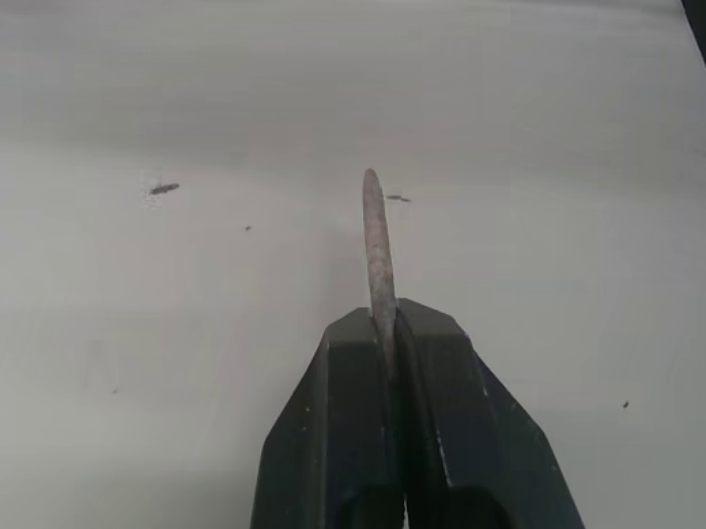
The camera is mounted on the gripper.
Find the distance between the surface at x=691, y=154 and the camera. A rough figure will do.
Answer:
about 16 centimeters
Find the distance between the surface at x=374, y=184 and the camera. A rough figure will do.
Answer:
about 13 centimeters
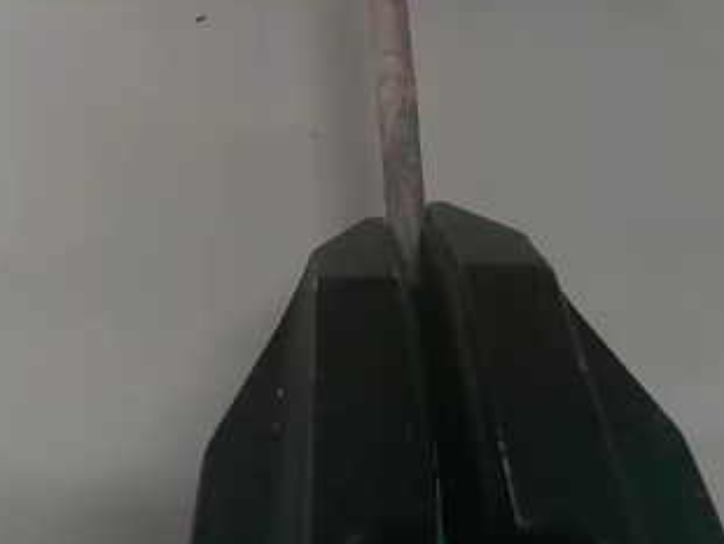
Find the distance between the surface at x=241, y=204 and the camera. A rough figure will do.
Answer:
about 11 centimeters
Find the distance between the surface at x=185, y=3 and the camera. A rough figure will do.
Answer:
about 13 centimeters
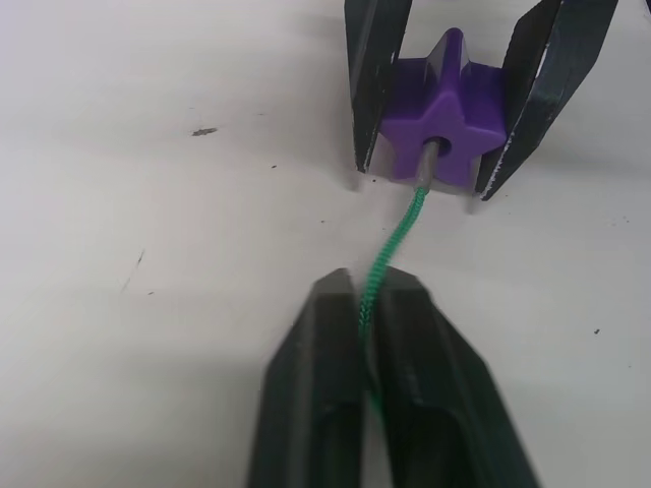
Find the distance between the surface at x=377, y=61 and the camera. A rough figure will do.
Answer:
about 9 centimeters
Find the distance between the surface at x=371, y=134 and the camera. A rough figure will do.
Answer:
about 10 centimeters
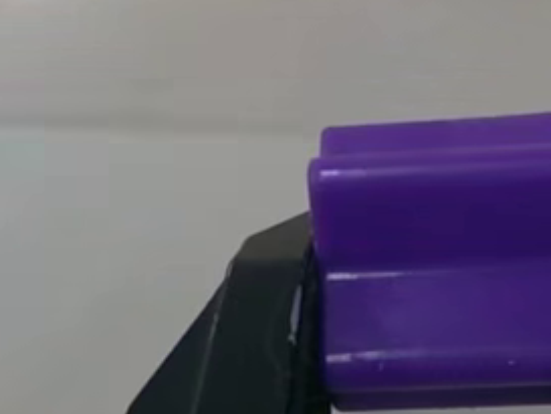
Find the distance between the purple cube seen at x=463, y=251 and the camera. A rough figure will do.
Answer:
about 8 centimeters
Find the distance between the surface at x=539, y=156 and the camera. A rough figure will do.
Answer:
about 7 centimeters
